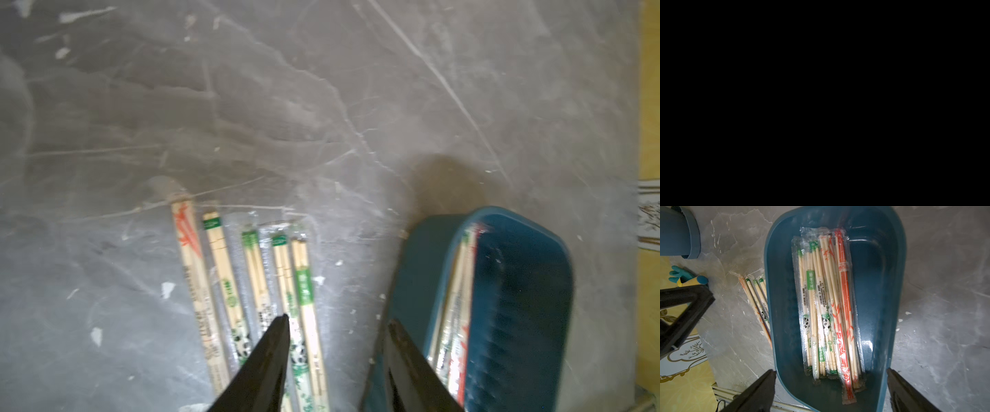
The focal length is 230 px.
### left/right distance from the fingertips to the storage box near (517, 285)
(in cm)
19.9 cm right

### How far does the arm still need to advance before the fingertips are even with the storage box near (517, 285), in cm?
11.7 cm

